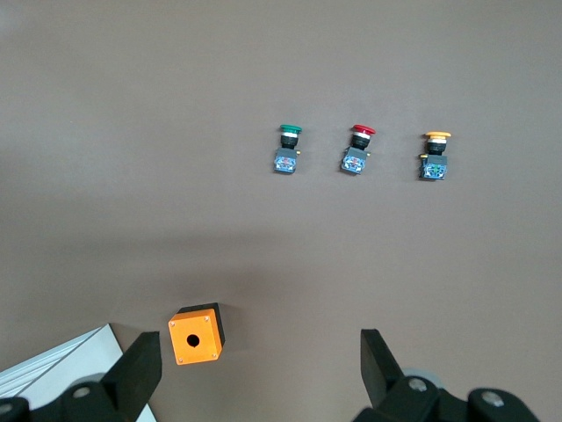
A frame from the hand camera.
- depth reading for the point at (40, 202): 0.615 m
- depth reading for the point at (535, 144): 0.571 m
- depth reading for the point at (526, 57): 0.558 m
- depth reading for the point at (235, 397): 0.638 m
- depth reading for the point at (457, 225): 0.590 m
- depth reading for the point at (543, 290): 0.595 m
